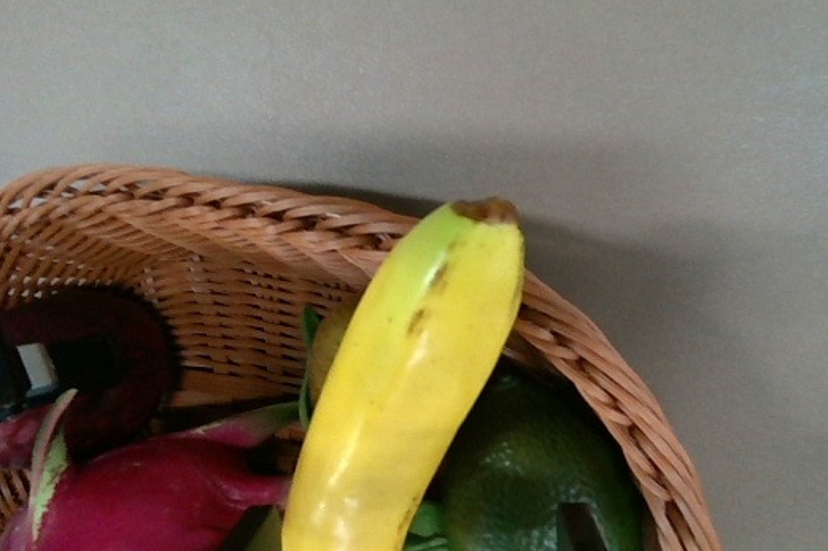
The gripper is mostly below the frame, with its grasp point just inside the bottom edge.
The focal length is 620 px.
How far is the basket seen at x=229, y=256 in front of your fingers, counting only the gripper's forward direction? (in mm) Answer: 109 millimeters
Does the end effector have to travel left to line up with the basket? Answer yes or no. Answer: yes
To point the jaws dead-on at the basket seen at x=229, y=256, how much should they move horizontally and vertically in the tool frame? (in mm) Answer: 87 millimeters to the left, then 68 millimeters up
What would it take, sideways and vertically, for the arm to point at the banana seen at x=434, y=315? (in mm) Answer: 5 millimeters to the right, then 59 millimeters up
